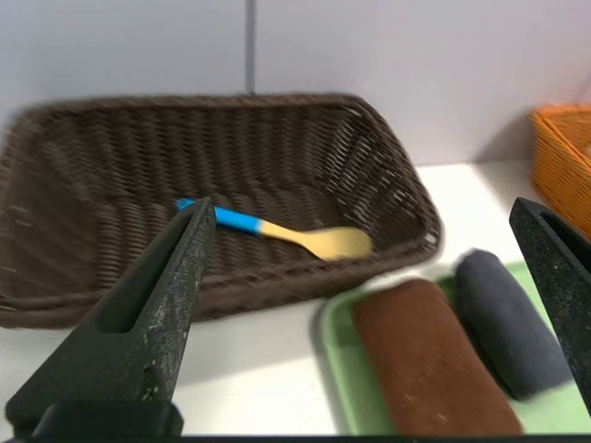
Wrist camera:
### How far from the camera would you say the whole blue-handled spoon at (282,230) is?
Around 380 mm.

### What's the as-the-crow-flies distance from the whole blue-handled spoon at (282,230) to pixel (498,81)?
295 mm or so.

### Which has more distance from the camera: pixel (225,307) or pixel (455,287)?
Pixel (455,287) is deeper.

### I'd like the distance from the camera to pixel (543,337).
Roughly 286 mm from the viewpoint.

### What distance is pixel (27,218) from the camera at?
Approximately 284 mm.

